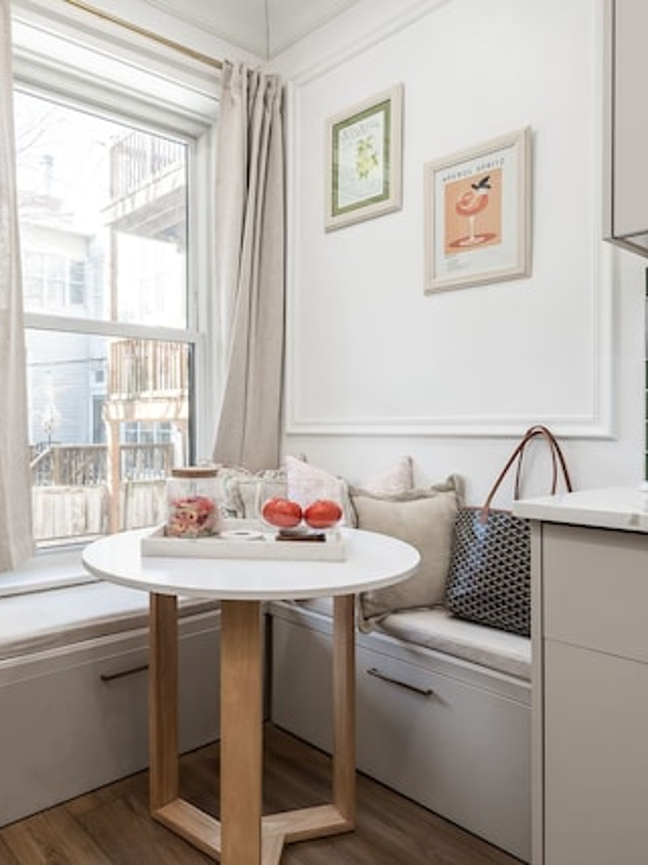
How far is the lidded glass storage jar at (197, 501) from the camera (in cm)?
159.5
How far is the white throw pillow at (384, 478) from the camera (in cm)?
224.6
